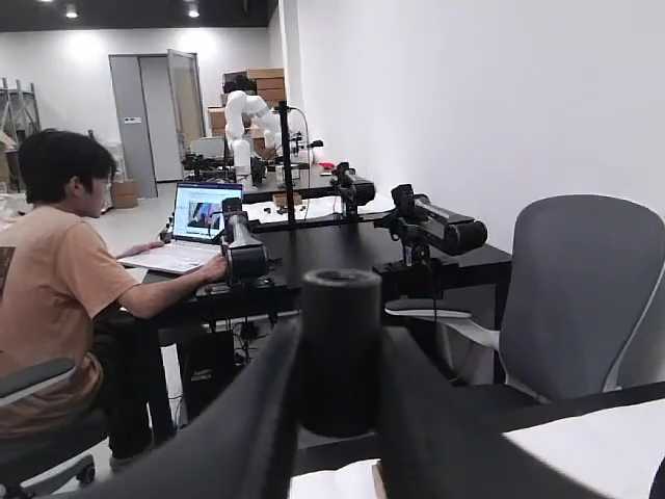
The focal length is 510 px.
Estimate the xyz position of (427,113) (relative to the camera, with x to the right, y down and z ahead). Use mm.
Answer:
(385, -464, 2101)

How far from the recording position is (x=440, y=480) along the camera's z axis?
0.205 ft

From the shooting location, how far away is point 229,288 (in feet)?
4.75

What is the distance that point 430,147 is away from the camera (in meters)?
2.11

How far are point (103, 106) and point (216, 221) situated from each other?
5.64 meters

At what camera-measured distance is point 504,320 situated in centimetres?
143.2

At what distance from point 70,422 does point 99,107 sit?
6134mm

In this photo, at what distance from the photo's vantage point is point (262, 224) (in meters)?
2.30

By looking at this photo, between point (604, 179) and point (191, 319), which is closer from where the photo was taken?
point (604, 179)

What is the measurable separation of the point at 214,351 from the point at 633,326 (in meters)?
1.38

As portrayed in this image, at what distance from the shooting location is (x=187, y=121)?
637.1 cm

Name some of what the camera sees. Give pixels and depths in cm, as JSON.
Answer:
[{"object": "dark sleeve", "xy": [338, 301], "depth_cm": 10.8}, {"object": "grey office chair", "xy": [592, 301], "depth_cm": 113.2}]

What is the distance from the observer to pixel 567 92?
127.2 cm

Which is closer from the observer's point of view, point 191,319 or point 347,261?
point 191,319

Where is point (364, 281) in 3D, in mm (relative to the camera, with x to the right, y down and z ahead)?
(7, 12, 111)

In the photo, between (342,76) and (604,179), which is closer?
(604,179)

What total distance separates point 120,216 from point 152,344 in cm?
509.8

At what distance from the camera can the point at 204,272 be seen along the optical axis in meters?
1.46
